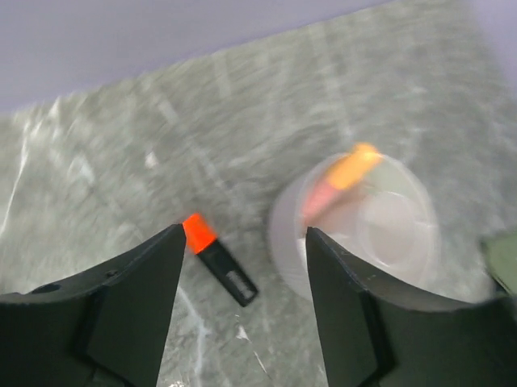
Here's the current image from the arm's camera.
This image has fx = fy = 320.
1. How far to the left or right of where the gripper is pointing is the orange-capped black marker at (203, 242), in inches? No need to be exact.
Maybe 2 in left.
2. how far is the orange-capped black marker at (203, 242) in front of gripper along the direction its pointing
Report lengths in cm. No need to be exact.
8 cm or so.
